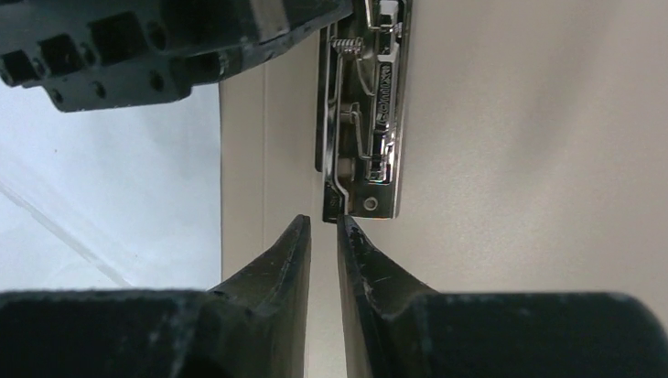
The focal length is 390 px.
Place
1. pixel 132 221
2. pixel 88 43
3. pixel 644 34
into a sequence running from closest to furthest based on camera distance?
pixel 88 43
pixel 644 34
pixel 132 221

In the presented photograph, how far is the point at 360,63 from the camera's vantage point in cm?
14.9

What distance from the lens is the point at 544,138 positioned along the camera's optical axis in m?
0.148

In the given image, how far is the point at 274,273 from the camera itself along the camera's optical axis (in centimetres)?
9.0

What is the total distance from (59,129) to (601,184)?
0.228m

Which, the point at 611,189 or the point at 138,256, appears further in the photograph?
the point at 138,256

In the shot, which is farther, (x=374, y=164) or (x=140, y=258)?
(x=140, y=258)

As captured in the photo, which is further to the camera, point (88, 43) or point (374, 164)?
point (374, 164)

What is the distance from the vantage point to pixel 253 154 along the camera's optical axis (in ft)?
0.538

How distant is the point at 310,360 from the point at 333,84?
0.409 ft

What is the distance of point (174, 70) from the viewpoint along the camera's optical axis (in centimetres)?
6.3

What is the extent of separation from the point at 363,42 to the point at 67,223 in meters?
0.160

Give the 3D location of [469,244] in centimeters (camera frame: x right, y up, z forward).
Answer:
(5.5, -2.3, 16.2)

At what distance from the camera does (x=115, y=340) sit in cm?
3.2

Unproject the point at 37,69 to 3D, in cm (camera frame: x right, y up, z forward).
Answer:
(-5.9, 2.4, 7.6)

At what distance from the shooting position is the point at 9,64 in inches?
3.28

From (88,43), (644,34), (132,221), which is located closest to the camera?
(88,43)

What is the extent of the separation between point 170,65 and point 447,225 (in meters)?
0.128

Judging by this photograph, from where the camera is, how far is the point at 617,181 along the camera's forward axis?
0.149m

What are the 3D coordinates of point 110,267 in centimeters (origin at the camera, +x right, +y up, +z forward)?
(-10.7, -3.8, 18.6)

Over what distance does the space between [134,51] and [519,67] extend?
0.130 metres

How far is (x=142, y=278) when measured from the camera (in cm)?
18.5

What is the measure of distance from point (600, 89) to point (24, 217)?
0.836ft
